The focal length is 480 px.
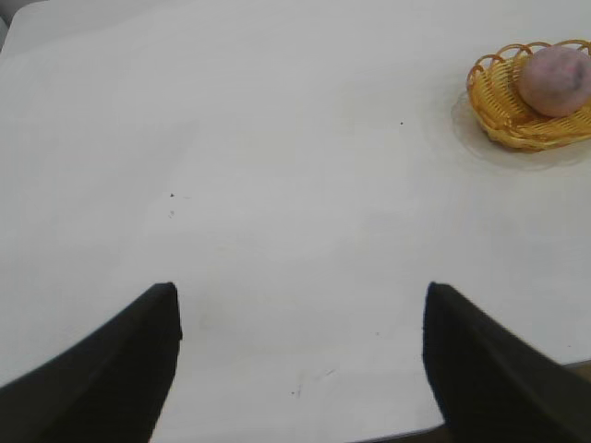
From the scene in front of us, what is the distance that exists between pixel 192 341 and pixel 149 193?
14.6 centimetres

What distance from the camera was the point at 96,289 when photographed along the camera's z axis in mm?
372

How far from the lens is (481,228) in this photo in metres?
0.401

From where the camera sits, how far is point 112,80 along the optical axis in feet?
1.670

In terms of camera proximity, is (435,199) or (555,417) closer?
(555,417)

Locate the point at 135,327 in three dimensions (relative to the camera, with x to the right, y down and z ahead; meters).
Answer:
(-0.033, 0.023, 0.095)

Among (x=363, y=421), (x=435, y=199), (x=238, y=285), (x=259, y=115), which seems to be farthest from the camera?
(x=259, y=115)

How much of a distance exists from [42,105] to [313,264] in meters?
0.329

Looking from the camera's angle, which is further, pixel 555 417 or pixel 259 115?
pixel 259 115

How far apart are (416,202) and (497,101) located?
5.35 inches

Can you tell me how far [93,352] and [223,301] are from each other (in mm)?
283

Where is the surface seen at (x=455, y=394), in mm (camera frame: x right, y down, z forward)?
(33, 40, 103)

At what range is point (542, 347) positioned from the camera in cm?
34.4

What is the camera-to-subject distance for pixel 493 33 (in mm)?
549

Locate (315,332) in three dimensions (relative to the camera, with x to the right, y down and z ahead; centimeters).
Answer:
(1.0, 9.1, 35.1)

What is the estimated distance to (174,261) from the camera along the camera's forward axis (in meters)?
0.385

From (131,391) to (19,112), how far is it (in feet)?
1.581

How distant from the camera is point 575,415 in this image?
6.8 centimetres

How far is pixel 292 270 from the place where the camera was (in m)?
0.379

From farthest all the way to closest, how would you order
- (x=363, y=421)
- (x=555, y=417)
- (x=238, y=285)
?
(x=238, y=285) > (x=363, y=421) > (x=555, y=417)

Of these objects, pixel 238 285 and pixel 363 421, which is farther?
pixel 238 285

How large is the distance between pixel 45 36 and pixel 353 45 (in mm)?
353

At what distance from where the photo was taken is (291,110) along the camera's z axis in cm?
48.2
